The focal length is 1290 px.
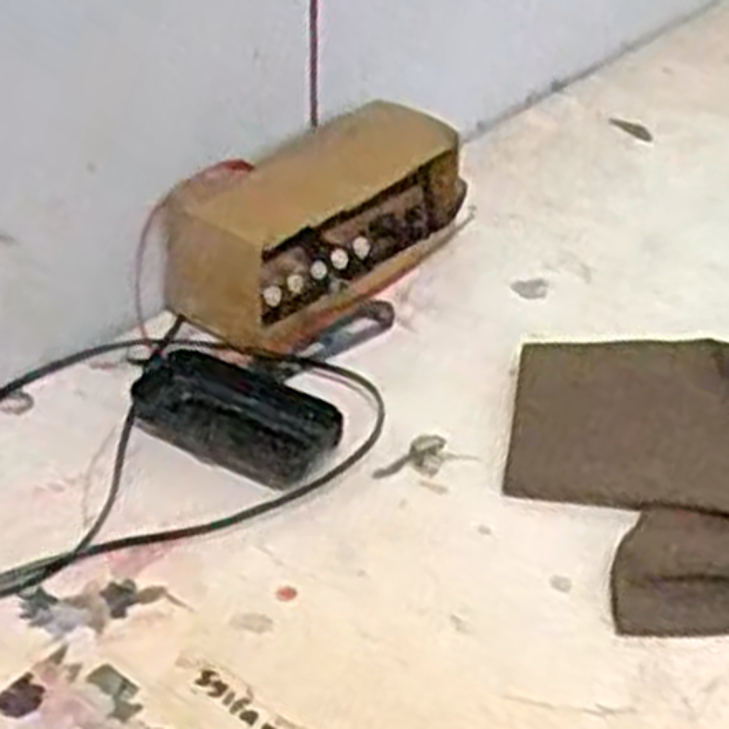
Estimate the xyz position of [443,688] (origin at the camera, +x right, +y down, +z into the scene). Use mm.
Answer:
(33, 136, 543)

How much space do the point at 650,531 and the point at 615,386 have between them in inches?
3.71

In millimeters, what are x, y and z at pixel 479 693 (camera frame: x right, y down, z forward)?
(48, 137, 540)

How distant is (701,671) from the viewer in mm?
546

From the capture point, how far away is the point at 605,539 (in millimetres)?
599

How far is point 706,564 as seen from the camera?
0.59 m

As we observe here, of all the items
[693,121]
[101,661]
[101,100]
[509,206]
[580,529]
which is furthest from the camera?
[693,121]

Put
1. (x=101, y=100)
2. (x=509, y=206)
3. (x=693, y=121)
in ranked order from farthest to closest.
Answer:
(x=693, y=121), (x=509, y=206), (x=101, y=100)

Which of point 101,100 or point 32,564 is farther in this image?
point 101,100

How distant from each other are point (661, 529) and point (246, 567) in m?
0.19

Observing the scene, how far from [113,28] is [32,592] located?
286 millimetres

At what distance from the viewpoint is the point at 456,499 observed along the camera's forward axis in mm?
626

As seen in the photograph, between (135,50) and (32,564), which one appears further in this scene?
(135,50)

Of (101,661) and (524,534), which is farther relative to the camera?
(524,534)

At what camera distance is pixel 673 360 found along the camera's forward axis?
2.202ft

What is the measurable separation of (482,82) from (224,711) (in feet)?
1.68

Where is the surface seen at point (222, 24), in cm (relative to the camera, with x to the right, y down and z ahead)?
(-7.8, -18.7, 70.7)

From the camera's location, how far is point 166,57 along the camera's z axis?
69.1 cm

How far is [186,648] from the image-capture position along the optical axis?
1.823ft

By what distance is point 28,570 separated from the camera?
0.59m

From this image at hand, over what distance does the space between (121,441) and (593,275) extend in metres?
0.31

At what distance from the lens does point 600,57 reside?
1021mm

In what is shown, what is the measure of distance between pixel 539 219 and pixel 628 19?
0.30 metres
